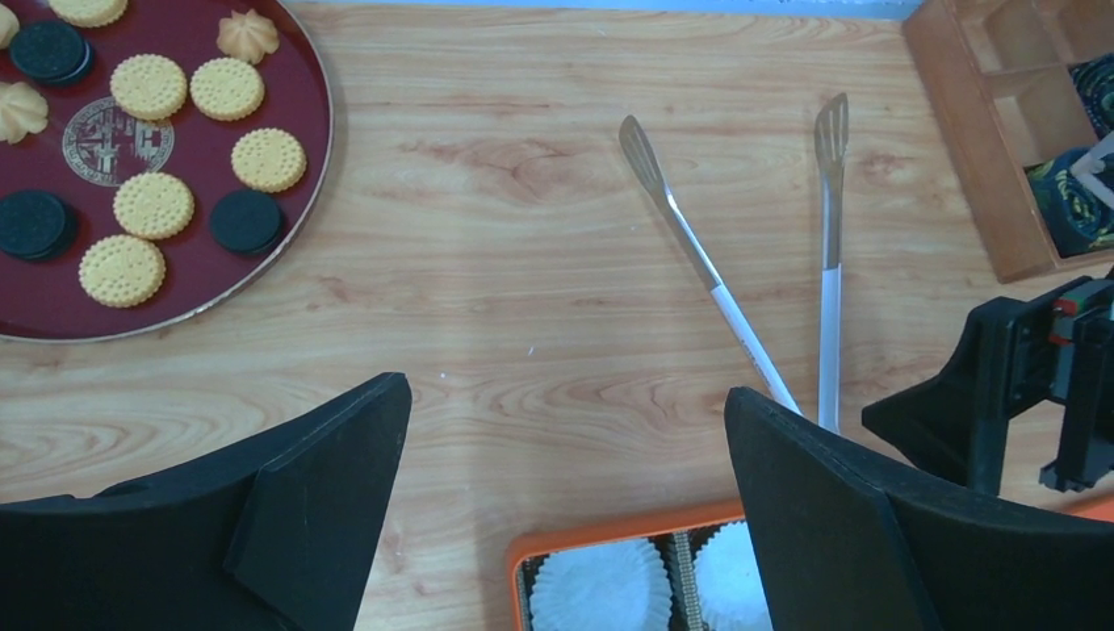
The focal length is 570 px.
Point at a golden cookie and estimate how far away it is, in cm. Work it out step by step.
Location: (121, 270)
Edges: (79, 271), (164, 271)
Size in the image = 164 - 79 = 85 px
Real size ≈ 5.2 cm
Depth = focal length * real size / size in the image = 570 * 5.2 / 85 = 34.9 cm
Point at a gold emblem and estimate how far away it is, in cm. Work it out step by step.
Location: (117, 145)
Edges: (67, 125), (162, 166)
Size in the image = sqrt((162 - 67)^2 + (166 - 125)^2) = 103 px
Real size ≈ 7.1 cm
Depth = focal length * real size / size in the image = 570 * 7.1 / 103 = 39.3 cm
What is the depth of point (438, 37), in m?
0.46
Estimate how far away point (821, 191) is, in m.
0.48
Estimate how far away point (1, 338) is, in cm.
36.2
